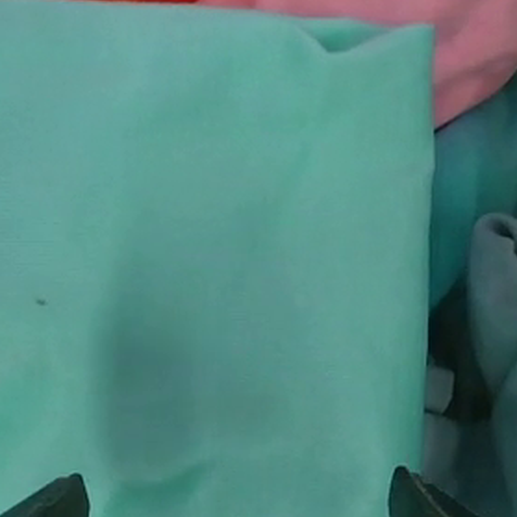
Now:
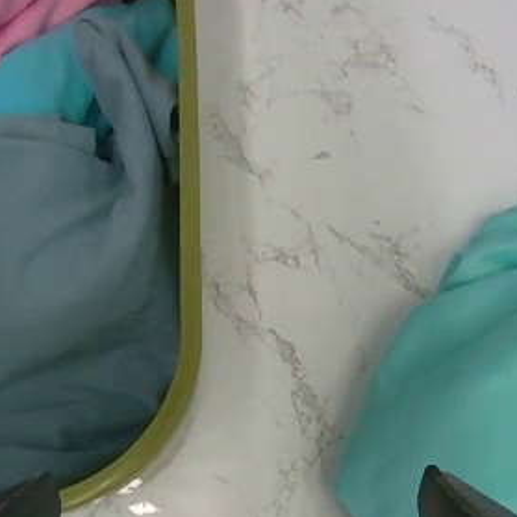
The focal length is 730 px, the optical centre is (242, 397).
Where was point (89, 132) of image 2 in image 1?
[448, 377]
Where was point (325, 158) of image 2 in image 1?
out of view
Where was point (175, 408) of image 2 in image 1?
out of view
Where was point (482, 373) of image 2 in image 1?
out of view
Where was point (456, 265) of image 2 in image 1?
out of view
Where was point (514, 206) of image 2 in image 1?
out of view
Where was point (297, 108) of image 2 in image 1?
out of view
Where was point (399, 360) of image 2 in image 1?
out of view
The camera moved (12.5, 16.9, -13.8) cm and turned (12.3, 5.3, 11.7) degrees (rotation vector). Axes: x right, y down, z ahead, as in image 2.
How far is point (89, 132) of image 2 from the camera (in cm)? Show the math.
In image 1: (448, 377)
Lens distortion: small
Corrected for the turn = (448, 377) rotated by (-12.3, -5.3, -11.7) degrees = (387, 499)
Parallax in y = 499 − 132 = 367 px
Pixels from centre = 499 − 397 = 102 px
Depth = (focal length × move down − pixels from centre × move ahead) / parallax = (730 × 16.9 − 102 × (-13.8)) / 367 = (12337 − (-1407.6)) / 367 = 13744.6 / 367 = 37.5 cm
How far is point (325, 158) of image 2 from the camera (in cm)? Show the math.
In image 1: out of view, so can't triangulate
Depth ≈ 50.3 cm
